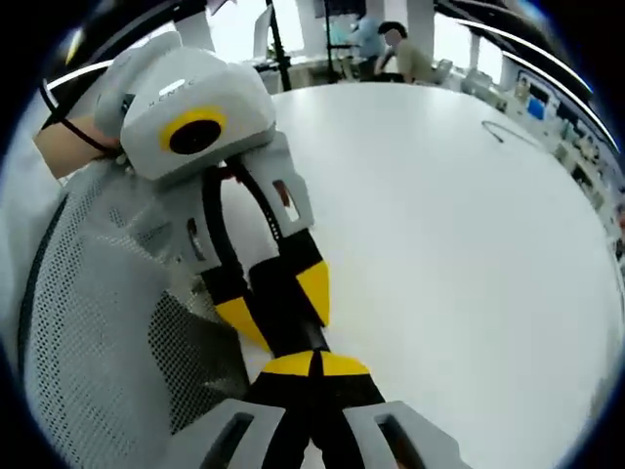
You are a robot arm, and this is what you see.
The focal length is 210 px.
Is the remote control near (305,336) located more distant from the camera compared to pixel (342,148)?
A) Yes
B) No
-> B
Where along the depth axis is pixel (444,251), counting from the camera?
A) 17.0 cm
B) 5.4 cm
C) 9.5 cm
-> A
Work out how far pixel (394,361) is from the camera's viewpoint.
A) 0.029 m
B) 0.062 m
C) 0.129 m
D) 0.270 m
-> C
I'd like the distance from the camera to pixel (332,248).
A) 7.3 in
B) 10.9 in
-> A
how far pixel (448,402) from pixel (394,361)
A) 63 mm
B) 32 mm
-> A
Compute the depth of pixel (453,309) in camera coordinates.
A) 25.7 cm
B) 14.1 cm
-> B
